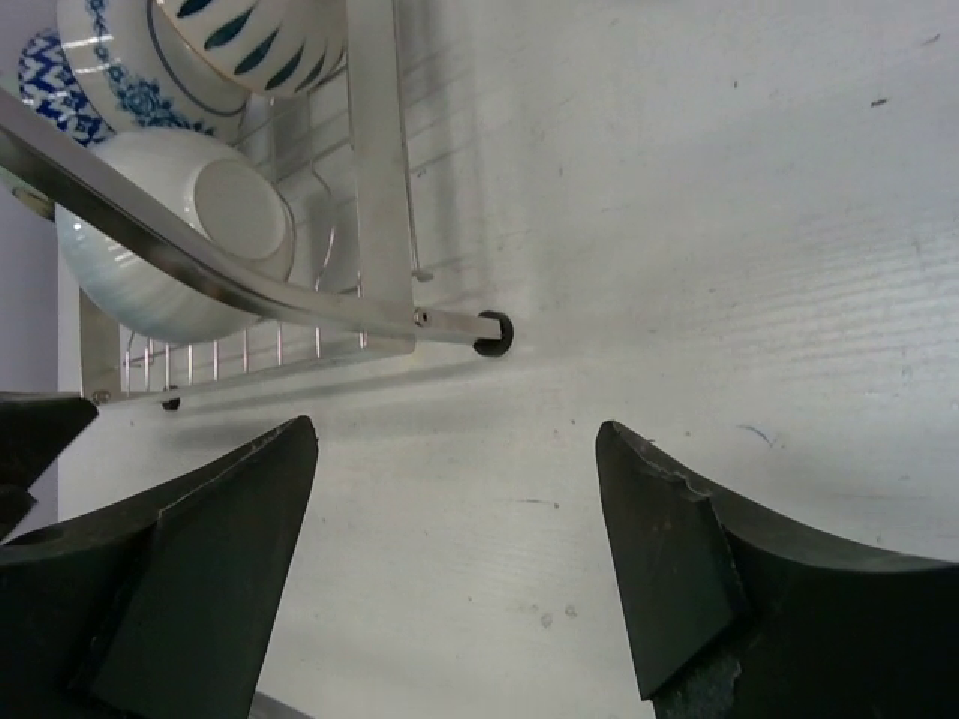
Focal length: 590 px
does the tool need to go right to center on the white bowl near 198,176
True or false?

False

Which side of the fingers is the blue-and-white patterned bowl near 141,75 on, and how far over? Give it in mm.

181 to the left

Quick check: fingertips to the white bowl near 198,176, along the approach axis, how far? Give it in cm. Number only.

16.9

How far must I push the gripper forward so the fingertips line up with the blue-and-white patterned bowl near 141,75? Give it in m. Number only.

0.244

